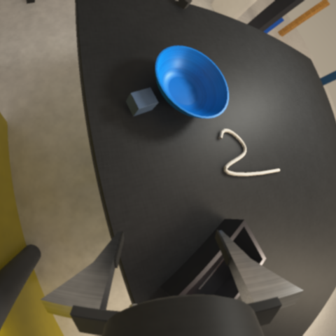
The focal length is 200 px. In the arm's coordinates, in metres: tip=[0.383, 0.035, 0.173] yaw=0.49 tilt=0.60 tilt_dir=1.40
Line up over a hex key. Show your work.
Hex key: pixel (211, 274)
Spot straight below the gripper: (121, 219)
Error right in the picture ≈ 0.152 m
Error up in the picture ≈ -0.102 m
Picture right, in the arm's axes = (cos(yaw), sin(yaw)) = (cos(0.49), sin(0.49)) = (0.882, 0.471)
Picture up, in the arm's axes = (-sin(yaw), cos(yaw)) = (-0.471, 0.882)
Move = error right · picture right + error up · picture up = 0.152 · (0.882, 0.471) + (-0.102) · (-0.471, 0.882) = (0.182, -0.018) m
Target = tip + move = (0.383, 0.035) + (0.182, -0.018) = (0.565, 0.017) m
Length of the move = √(0.182² + (-0.018)²) = 0.183 m
Lined up to begin with (within 0.02 m)? 0.183 ≥ 0.02, so no
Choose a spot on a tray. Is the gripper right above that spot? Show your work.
Tray: pixel (208, 257)
Spot straight below the gripper: (121, 219)
Error right in the picture ≈ 0.119 m
Error up in the picture ≈ -0.060 m
Picture right, in the arm's axes = (cos(yaw), sin(yaw)) = (cos(0.49), sin(0.49)) = (0.882, 0.471)
Picture up, in the arm's axes = (-sin(yaw), cos(yaw)) = (-0.471, 0.882)
Move = error right · picture right + error up · picture up = 0.119 · (0.882, 0.471) + (-0.060) · (-0.471, 0.882) = (0.133, 0.003) m
Target = tip + move = (0.383, 0.035) + (0.133, 0.003) = (0.516, 0.038) m
Length of the move = √(0.133² + 0.003²) = 0.133 m
Lined up (within 0.02 m)? 0.133 ≥ 0.02, so no
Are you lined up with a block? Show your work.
Block: pixel (141, 102)
Spot straight below the gripper: (121, 219)
Error right in the picture ≈ 0.018 m
Error up in the picture ≈ 0.166 m
Picture right, in the arm's axes = (cos(yaw), sin(yaw)) = (cos(0.49), sin(0.49)) = (0.882, 0.471)
Picture up, in the arm's axes = (-sin(yaw), cos(yaw)) = (-0.471, 0.882)
Move = error right · picture right + error up · picture up = 0.018 · (0.882, 0.471) + 0.166 · (-0.471, 0.882) = (-0.062, 0.155) m
Target = tip + move = (0.383, 0.035) + (-0.062, 0.155) = (0.321, 0.190) m
Length of the move = √((-0.062)² + 0.155²) = 0.167 m
Lined up (within 0.02 m)? 0.167 ≥ 0.02, so no
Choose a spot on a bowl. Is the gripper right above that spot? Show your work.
Bowl: pixel (191, 82)
Spot straight below the gripper: (121, 219)
Error right in the picture ≈ 0.122 m
Error up in the picture ≈ 0.244 m
Picture right, in the arm's axes = (cos(yaw), sin(yaw)) = (cos(0.49), sin(0.49)) = (0.882, 0.471)
Picture up, in the arm's axes = (-sin(yaw), cos(yaw)) = (-0.471, 0.882)
Move = error right · picture right + error up · picture up = 0.122 · (0.882, 0.471) + 0.244 · (-0.471, 0.882) = (-0.007, 0.273) m
Target = tip + move = (0.383, 0.035) + (-0.007, 0.273) = (0.376, 0.308) m
Length of the move = √((-0.007)² + 0.273²) = 0.273 m
Lined up (within 0.02 m)? 0.273 ≥ 0.02, so no
